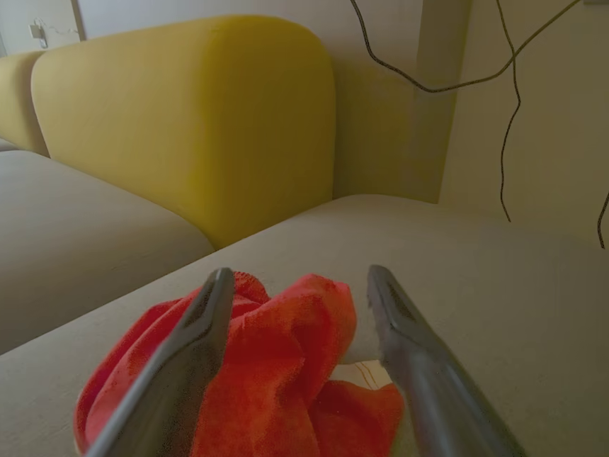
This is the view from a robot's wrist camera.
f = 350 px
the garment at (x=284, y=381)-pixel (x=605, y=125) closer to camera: The garment at (x=284, y=381).
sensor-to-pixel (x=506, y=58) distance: 28.6 inches.
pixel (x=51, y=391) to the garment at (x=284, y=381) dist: 8.3 inches.
